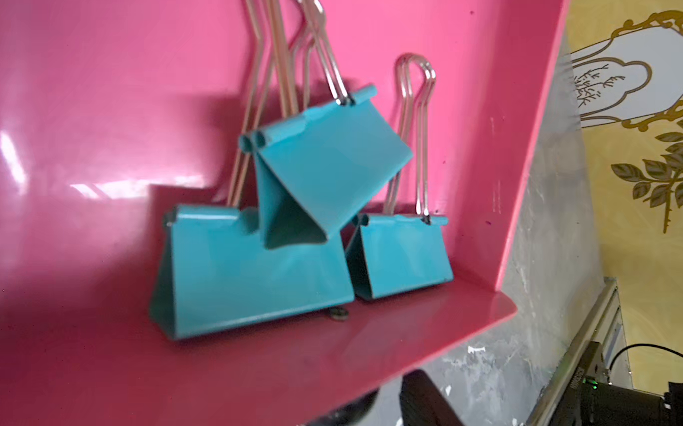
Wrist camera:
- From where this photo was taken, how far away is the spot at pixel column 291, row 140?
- Around 0.072 meters.
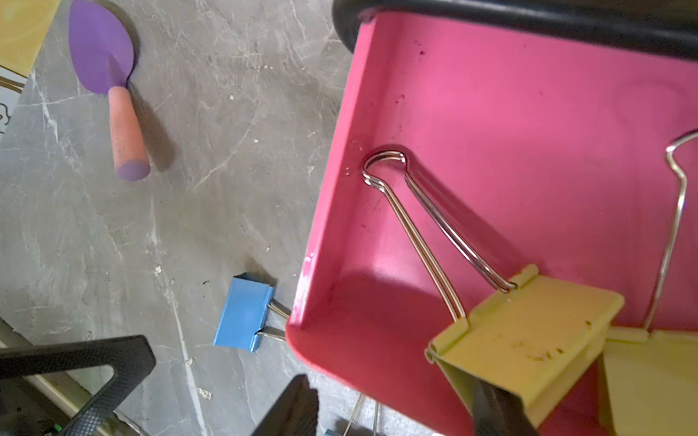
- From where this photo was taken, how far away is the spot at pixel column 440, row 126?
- Around 0.138 meters.
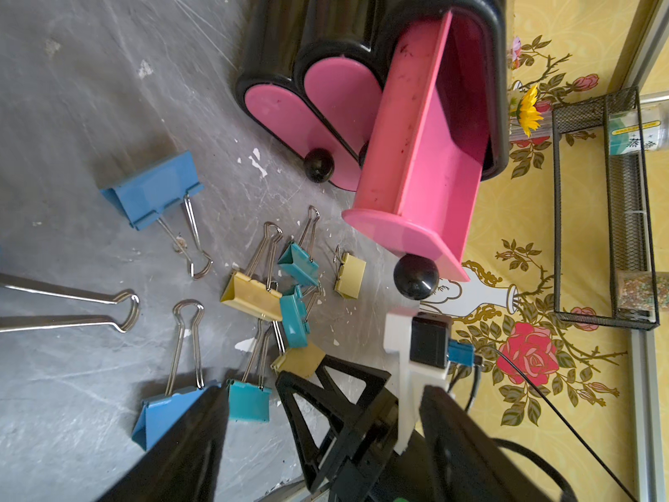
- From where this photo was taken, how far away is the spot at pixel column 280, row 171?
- Around 0.273 meters.
